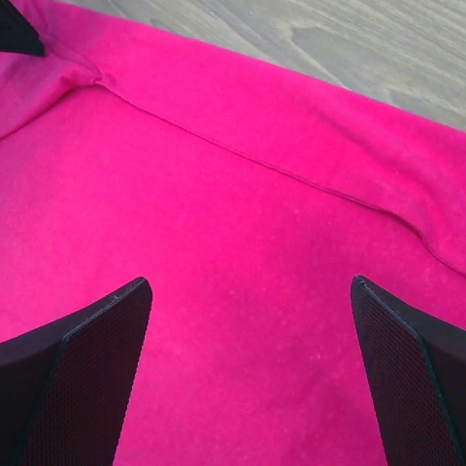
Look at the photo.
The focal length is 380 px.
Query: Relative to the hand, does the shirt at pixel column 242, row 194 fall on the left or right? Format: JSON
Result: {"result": "left"}
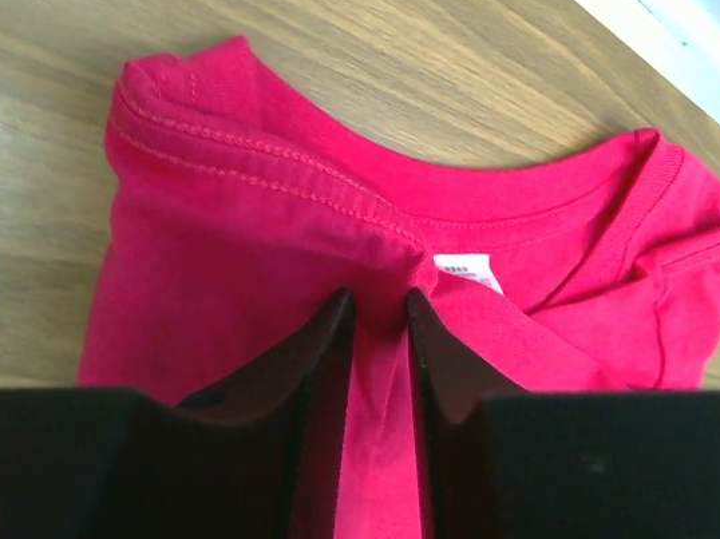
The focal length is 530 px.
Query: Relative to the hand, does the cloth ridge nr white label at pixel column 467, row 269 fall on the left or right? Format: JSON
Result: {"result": "right"}
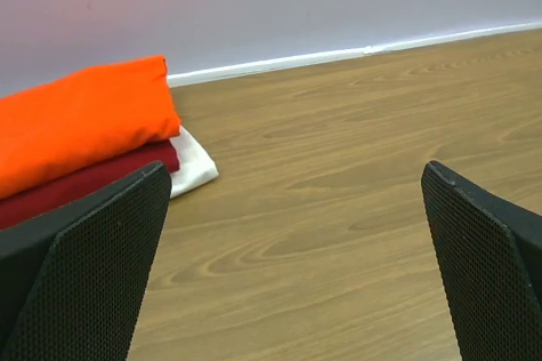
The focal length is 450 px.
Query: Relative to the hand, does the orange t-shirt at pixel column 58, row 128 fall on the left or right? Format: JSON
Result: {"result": "left"}
